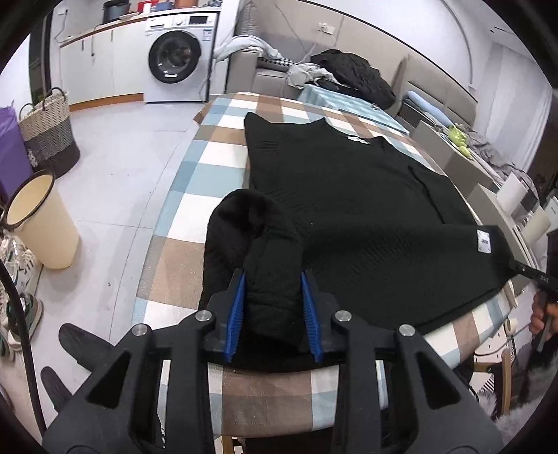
Prompt: What's the as-the-crow-flies distance from pixel <138, 79> to pixel <408, 77>?
A. 2138 mm B. 3504 mm
Response: B.

Prompt: What's the as-the-crow-flies distance from pixel <178, 279> to pixel <391, 277>?
A. 220 mm B. 109 mm
Response: A.

Prompt: What's the as-the-crow-flies distance from pixel <424, 190> to pixel <366, 152>?
A. 79 mm B. 38 mm C. 18 mm D. 163 mm
Response: D.

Prompt: In this photo, does pixel <391, 277> lie less than 90 mm from the point the shot was taken from?
A. Yes B. No
Response: B.

Prompt: Which sits in front relative to the camera, pixel <408, 77> or pixel <366, 152>?
A. pixel <408, 77> B. pixel <366, 152>
Response: B.

Prompt: What's the depth to pixel <424, 190>?
A. 77 mm B. 395 mm C. 229 mm D. 132 mm
Response: B.

Prompt: whether pixel <135, 97> is farther from the viewer than pixel <178, 279>
A. Yes B. No
Response: A.

Prompt: How far off is pixel <138, 79> from whoever took this picture?
A. 818 mm B. 1634 mm
Response: B.

